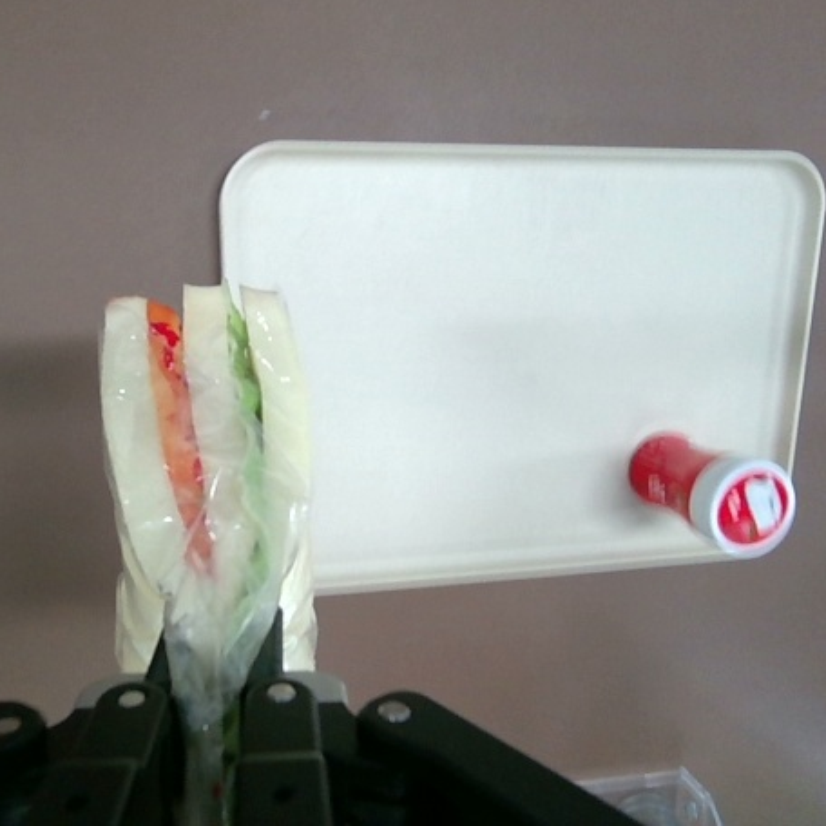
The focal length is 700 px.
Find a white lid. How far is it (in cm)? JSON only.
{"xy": [710, 489], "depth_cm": 40.0}
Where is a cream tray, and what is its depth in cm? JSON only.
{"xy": [520, 354], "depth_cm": 44.2}
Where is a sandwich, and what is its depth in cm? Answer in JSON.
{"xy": [211, 482], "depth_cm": 13.8}
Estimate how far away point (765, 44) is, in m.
0.431
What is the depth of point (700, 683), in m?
0.512
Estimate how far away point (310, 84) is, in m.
0.396
